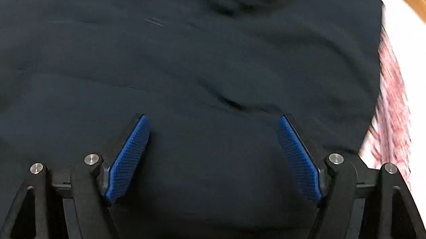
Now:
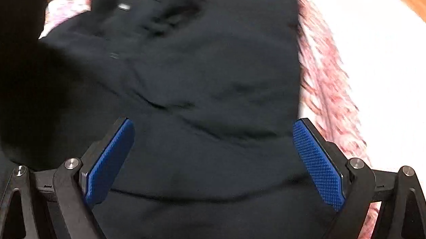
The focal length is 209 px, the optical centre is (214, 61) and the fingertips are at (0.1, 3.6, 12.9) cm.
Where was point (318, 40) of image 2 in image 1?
[387, 69]
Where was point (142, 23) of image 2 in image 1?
out of view
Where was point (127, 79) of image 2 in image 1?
[189, 60]
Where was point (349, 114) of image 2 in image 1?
[406, 146]
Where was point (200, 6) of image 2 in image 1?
out of view
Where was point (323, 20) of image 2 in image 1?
[392, 49]
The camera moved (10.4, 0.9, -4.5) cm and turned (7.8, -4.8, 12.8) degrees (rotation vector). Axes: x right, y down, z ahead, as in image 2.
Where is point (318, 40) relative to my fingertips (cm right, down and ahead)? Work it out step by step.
Match in image 1: (387, 69)
Lens distortion: too large to triangulate
Depth by eye ≈ 21.0 cm
Right of the camera ≈ 11.5 cm
Down from the camera ≈ -2.3 cm
Offset = (right, down, depth) − fingertips = (11.5, -2.3, 21.0) − (0.1, 3.6, 12.9) = (11.4, -5.9, 8.1) cm
Between the fingers? no
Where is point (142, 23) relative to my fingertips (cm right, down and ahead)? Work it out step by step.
Match in image 1: out of view, so can't triangulate
Depth by eye ≈ 32.4 cm
Right of the camera ≈ -11.8 cm
Down from the camera ≈ -6.3 cm
Offset = (right, down, depth) − fingertips = (-11.8, -6.3, 32.4) − (0.1, 3.6, 12.9) = (-11.9, -9.9, 19.5) cm
Between the fingers? no
